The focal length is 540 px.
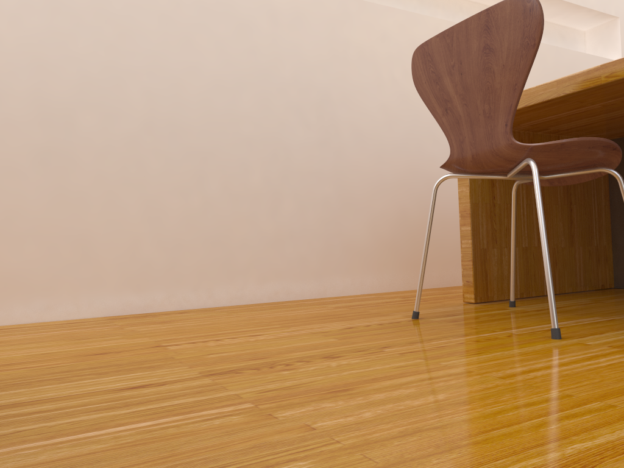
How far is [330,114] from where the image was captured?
213 centimetres

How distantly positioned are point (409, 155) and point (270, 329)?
4.22ft

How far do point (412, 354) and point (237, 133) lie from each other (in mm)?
1237

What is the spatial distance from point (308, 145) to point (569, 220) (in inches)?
38.7

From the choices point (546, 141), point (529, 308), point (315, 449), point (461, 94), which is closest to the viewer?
point (315, 449)

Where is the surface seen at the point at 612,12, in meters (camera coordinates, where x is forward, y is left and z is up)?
(3.10, -1.73, 1.27)

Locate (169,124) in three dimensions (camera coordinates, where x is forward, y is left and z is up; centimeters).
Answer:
(181, 48, 37)

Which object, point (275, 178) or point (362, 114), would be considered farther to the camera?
point (362, 114)

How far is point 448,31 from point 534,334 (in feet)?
2.31

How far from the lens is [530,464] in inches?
17.8

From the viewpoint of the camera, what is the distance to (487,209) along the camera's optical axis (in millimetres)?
1715

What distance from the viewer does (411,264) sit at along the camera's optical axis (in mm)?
2298

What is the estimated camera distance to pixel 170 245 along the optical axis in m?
1.80

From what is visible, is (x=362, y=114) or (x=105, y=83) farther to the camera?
(x=362, y=114)

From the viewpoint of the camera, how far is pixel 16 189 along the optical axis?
1.58 m

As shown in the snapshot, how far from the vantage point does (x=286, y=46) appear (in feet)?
6.72

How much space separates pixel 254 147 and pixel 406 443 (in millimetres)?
1570

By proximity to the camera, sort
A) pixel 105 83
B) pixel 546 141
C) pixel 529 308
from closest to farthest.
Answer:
pixel 529 308 → pixel 105 83 → pixel 546 141

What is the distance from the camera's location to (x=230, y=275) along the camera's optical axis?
6.22 ft

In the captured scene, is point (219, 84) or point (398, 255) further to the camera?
point (398, 255)

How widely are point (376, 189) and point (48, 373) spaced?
1.57m

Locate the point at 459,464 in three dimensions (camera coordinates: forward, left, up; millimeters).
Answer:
(458, -125, -195)

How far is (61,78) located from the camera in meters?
1.66
